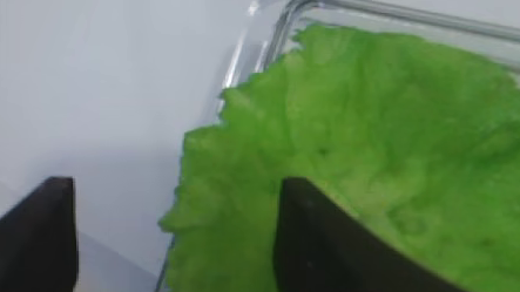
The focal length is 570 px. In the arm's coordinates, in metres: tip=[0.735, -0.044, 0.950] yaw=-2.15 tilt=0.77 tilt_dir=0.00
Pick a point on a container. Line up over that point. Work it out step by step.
Container: pixel (309, 7)
Where the gripper would land: (228, 223)
Error right in the image ≈ 0.022 m
Error up in the image ≈ 0.058 m
Image right, in the arm's axes = (cos(yaw), sin(yaw)) = (cos(-2.15), sin(-2.15)) = (-0.547, -0.837)
Image up, in the arm's axes = (-sin(yaw), cos(yaw)) = (0.837, -0.547)
Move = error right · image right + error up · image up = 0.022 · (-0.547, -0.837) + 0.058 · (0.837, -0.547) = (0.037, -0.050) m
New position = tip + move = (0.735, -0.044) + (0.037, -0.050) = (0.772, -0.094) m
Distance to move = √(0.037² + (-0.050)²) = 0.062 m
Lined up to begin with (within 0.02 m)? 0.062 ≥ 0.02, so no
